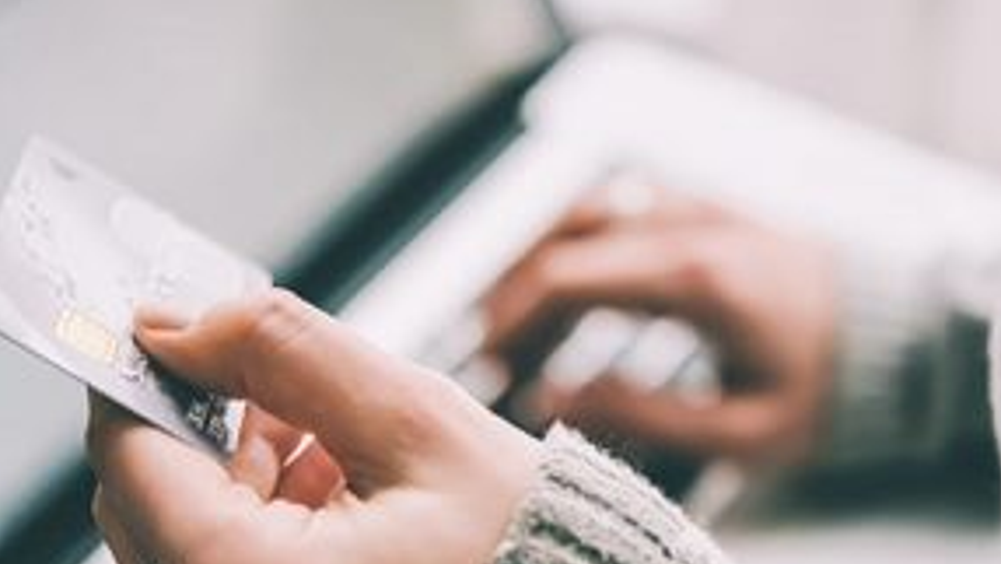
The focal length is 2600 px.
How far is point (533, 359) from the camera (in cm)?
92.3
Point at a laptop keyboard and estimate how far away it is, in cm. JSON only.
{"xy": [509, 401], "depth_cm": 92.6}
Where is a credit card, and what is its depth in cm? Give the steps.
Location: (99, 289)
Endpoints: (8, 190), (236, 422)
Apparent span = √((236 - 8)² + (422 - 190)²) = 325 px
Real span ≈ 8.3 cm
Distance from the camera = focal length × real span / apparent span = 2600 × 8.3 / 325 = 66.4 cm
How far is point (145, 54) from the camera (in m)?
0.83
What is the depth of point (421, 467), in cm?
62.3
